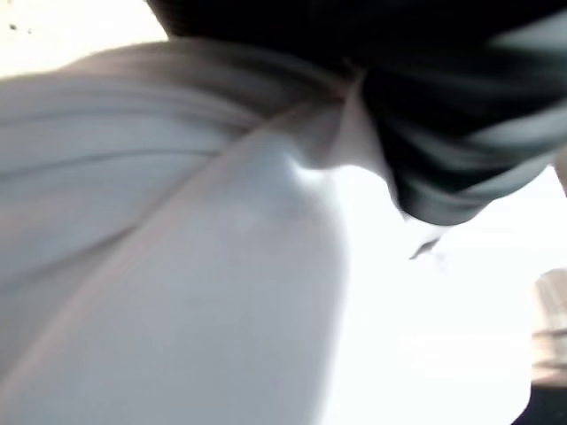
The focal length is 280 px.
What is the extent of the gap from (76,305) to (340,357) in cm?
6.7

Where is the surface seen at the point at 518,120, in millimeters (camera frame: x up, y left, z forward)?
(24, -50, 61)

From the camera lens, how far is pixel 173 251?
0.254 ft

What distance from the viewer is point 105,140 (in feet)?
0.279

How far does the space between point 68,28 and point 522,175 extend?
243 mm

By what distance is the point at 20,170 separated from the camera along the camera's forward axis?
0.076m

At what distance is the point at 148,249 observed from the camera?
77mm

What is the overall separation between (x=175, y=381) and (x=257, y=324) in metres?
0.023

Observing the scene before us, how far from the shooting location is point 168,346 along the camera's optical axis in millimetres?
69

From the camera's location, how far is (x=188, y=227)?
8.1cm

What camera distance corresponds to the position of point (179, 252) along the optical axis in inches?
3.05

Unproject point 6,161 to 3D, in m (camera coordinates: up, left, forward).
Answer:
(0.018, 0.077, 0.075)

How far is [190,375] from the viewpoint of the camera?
0.221 ft

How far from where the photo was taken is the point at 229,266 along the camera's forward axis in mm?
79

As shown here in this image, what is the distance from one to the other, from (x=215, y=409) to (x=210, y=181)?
0.062m

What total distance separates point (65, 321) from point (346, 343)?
0.227 feet

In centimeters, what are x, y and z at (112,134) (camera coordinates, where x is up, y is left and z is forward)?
(2.9, 5.4, 8.6)

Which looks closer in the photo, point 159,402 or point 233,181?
point 159,402

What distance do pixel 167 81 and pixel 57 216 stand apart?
47 mm
